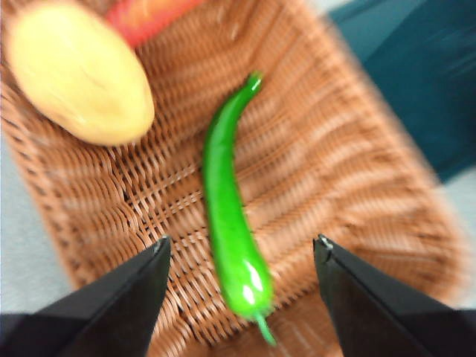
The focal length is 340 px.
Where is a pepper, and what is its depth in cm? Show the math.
Position in the image: (228, 216)
Edges: (230, 95), (242, 318)
Size in the image = sqrt((242 - 230)**2 + (318 - 95)**2) = 223 px
Physical size ~ 15.2 cm
Distance = focal length * physical size / size in the image = 340 * 15.2 / 223 = 23.2 cm
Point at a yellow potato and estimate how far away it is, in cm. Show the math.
Position in the image: (78, 75)
Edges: (45, 115), (116, 32)
Size in the image = sqrt((116 - 45)**2 + (115 - 32)**2) = 109 px
Physical size ~ 6.5 cm
Distance = focal length * physical size / size in the image = 340 * 6.5 / 109 = 20.3 cm
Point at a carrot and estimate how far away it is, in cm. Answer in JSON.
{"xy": [144, 13], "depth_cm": 23.1}
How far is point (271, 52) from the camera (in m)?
0.252
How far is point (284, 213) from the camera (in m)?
0.245
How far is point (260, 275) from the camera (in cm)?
20.2
